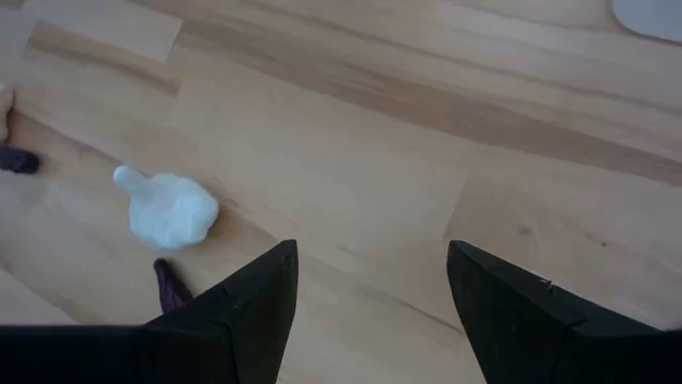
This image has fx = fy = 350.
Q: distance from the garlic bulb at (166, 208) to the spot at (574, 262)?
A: 25.7cm or so.
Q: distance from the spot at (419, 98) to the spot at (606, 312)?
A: 19.4cm or so.
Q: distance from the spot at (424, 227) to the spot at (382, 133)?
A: 7.0cm or so.
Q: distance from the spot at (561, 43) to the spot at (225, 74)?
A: 24.2cm or so.
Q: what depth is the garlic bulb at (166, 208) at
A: That's 23.3cm.
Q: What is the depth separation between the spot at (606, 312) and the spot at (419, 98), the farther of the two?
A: Just about 17.3cm.
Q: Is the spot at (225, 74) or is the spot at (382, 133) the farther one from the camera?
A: My answer is the spot at (225, 74).
